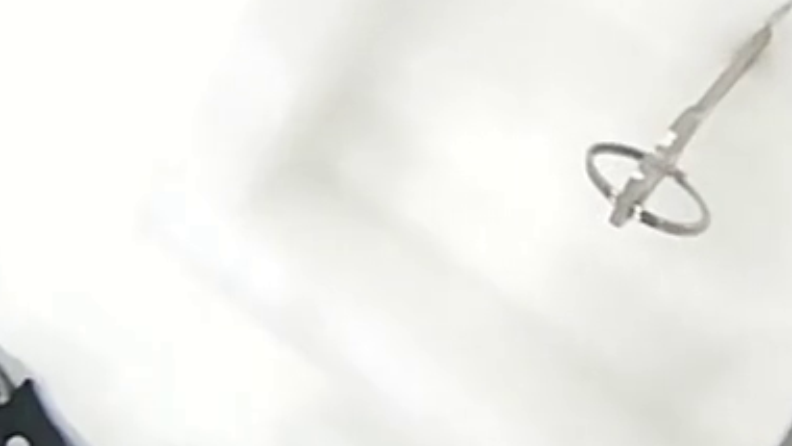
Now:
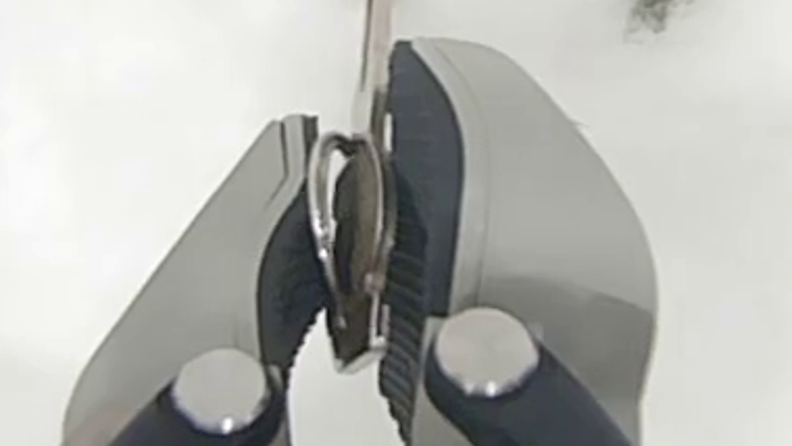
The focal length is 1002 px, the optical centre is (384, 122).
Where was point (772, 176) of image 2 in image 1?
out of view
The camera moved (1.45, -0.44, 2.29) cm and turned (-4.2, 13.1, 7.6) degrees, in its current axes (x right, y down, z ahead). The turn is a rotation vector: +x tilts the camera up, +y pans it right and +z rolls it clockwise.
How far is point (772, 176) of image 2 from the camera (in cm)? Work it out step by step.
Same point in image 1: out of view, so can't triangulate
Depth ~ 17.7 cm
